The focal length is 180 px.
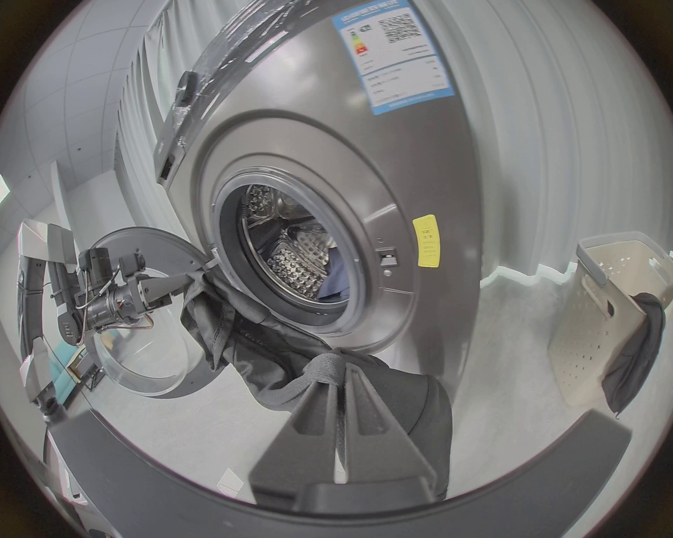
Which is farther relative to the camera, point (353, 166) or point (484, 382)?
point (484, 382)

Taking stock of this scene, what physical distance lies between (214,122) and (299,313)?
0.396 meters

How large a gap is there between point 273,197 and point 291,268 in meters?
0.255

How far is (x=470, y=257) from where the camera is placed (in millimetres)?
153

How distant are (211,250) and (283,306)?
8.74 inches

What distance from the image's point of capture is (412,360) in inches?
10.77

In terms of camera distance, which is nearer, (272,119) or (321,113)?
(321,113)

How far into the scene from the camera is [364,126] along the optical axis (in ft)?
0.429

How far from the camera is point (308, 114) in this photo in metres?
0.141

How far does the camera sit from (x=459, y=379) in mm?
258

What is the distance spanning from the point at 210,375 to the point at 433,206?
0.610 m

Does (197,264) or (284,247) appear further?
(284,247)

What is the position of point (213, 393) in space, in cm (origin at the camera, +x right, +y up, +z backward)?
(-55.5, -56.2, -61.6)

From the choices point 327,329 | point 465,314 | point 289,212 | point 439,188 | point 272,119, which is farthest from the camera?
point 289,212

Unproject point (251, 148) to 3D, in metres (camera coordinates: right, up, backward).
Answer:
(-0.110, 0.155, -0.194)

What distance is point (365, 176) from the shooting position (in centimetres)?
16.1

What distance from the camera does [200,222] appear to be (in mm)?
339

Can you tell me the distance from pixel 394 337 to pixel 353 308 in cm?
7.8

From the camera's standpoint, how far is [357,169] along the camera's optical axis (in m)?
0.160

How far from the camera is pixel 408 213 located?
0.159 m

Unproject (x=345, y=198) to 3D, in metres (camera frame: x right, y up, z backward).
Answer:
(0.009, 0.075, -0.186)

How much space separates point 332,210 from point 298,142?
84 mm

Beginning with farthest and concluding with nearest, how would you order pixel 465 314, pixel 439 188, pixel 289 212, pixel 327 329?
pixel 289 212, pixel 327 329, pixel 465 314, pixel 439 188
